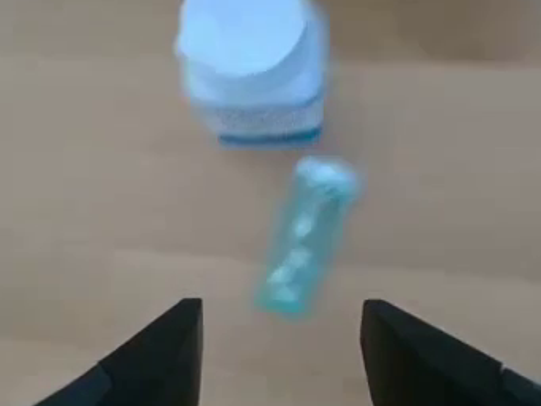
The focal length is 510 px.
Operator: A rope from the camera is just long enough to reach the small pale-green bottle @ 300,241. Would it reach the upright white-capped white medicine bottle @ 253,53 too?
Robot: yes
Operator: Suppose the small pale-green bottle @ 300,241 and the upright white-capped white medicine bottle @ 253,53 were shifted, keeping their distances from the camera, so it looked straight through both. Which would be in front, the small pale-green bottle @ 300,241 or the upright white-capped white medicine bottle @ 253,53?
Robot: the upright white-capped white medicine bottle
